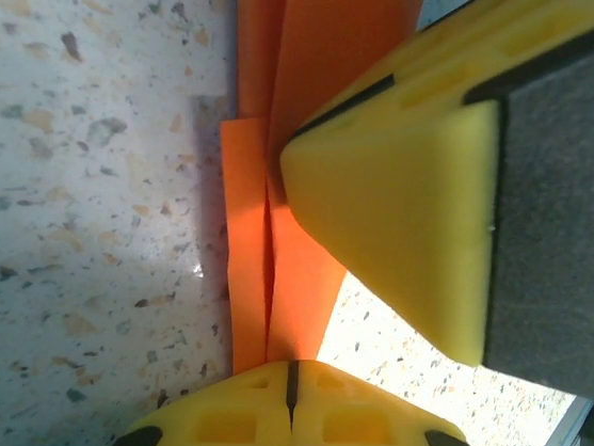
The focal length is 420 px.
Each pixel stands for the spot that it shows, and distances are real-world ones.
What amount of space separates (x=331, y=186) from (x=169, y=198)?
0.092ft

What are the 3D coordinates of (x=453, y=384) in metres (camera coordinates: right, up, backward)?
(0.057, -0.059, -0.150)

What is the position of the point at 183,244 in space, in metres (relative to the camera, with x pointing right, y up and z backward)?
(-0.020, -0.004, -0.073)

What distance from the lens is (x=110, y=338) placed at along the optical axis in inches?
2.64

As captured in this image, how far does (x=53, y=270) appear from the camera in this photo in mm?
60

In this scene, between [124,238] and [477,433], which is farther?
[477,433]

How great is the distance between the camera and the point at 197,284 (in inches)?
2.99

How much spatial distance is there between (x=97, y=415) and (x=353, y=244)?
5.1cm

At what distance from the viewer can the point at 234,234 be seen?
0.076m

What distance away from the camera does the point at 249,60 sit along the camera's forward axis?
0.072m

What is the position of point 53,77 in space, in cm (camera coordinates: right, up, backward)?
(-3.4, 2.0, -5.6)

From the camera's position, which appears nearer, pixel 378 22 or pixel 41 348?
pixel 41 348

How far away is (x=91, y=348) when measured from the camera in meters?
0.066

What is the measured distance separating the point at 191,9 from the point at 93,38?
17 millimetres

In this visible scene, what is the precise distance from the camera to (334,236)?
2.62 inches

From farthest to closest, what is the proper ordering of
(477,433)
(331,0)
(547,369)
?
(477,433)
(331,0)
(547,369)

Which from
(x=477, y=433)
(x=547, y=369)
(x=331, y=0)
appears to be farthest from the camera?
(x=477, y=433)

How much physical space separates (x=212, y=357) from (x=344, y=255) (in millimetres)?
36

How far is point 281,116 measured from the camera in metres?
0.076

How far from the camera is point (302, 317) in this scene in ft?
0.293

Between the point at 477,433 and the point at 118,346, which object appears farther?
the point at 477,433

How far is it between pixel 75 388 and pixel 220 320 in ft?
0.089

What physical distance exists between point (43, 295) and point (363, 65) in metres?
0.071
